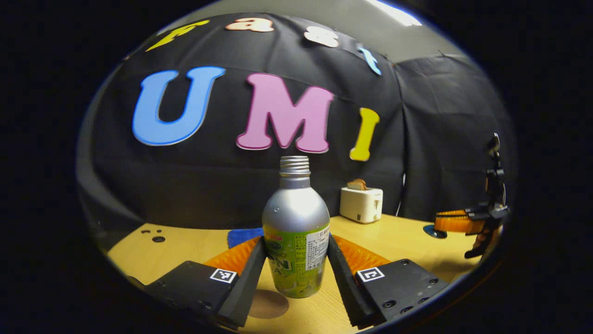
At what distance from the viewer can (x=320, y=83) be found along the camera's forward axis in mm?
519

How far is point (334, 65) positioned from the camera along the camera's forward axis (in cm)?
53.8

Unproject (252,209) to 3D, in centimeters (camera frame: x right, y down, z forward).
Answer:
(-16.0, 15.3, 47.3)

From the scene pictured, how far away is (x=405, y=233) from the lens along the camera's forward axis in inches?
15.54

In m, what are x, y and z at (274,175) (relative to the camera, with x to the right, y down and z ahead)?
(-0.084, 0.019, 0.491)

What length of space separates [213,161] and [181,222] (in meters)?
0.284

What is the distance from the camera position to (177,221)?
1.184ft

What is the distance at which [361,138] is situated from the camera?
64.9 cm

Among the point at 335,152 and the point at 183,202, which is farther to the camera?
the point at 335,152

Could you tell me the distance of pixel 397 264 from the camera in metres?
0.061

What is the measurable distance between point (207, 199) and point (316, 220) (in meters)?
0.434

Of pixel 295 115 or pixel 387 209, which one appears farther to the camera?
pixel 387 209

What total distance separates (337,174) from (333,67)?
573mm

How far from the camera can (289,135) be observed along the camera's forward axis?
489 mm

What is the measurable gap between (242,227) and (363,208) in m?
0.474

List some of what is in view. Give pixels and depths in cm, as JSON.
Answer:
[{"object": "green label", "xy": [296, 232], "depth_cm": 9.8}]

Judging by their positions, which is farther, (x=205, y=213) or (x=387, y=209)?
(x=387, y=209)

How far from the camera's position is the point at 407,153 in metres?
0.855
